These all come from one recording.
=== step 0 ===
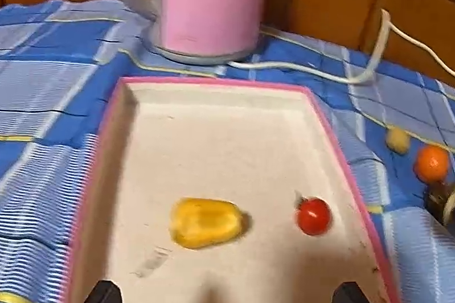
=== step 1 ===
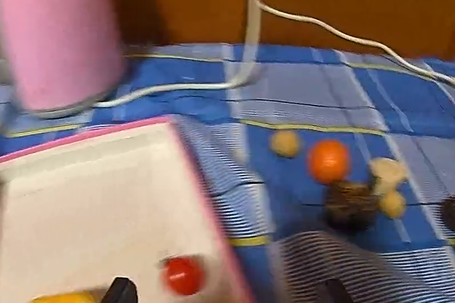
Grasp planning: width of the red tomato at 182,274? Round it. 0.03 m
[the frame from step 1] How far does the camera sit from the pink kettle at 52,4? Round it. 0.28 m
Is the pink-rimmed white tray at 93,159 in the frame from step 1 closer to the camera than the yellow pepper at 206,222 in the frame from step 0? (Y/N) N
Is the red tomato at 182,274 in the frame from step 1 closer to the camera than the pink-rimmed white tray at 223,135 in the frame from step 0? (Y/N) Y
